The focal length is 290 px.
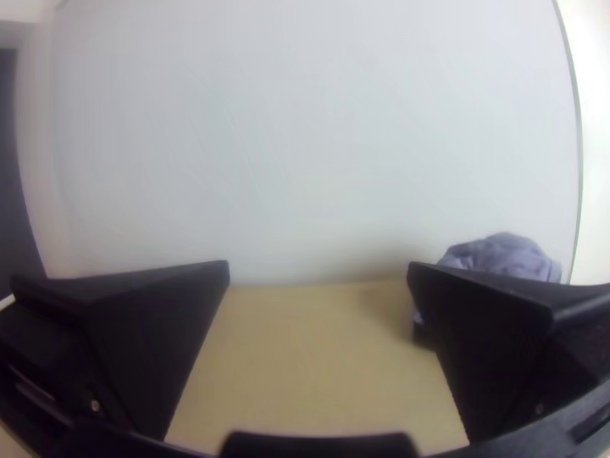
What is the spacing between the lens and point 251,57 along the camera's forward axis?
1.969 feet

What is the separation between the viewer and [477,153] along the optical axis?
0.563 meters

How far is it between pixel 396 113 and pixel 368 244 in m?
0.313

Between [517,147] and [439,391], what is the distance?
1.865 ft

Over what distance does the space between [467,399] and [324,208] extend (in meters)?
0.626

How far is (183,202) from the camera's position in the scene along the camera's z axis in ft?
2.510

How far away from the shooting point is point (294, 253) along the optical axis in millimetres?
737

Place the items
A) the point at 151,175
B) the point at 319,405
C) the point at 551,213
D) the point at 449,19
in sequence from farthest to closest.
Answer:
the point at 151,175
the point at 551,213
the point at 449,19
the point at 319,405

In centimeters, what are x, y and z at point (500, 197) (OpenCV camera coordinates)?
(46.5, -6.4, 58.0)

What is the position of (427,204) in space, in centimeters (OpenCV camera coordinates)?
(28.1, -5.1, 62.7)

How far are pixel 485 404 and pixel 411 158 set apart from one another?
0.612m

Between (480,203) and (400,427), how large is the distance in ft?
1.769

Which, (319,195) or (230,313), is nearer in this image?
(230,313)

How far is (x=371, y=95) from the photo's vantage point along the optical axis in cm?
57.6

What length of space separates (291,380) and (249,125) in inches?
21.69

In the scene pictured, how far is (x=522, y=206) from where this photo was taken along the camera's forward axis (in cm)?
57.2

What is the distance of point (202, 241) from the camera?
789 millimetres

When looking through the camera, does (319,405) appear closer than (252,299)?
Yes

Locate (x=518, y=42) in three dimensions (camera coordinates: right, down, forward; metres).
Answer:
(0.509, -0.428, 0.445)

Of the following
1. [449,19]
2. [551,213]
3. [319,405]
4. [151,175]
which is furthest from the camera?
[151,175]

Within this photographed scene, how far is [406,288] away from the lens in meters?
0.532

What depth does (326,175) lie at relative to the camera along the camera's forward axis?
2.151ft
